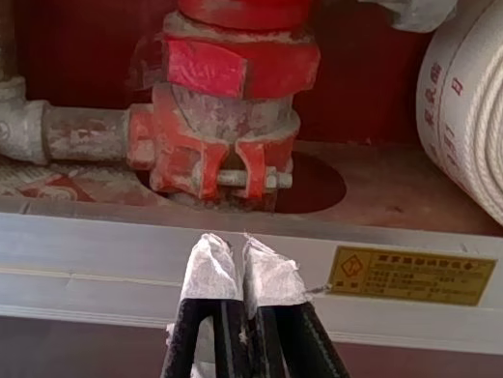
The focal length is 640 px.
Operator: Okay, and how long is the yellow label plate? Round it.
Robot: About 10 cm
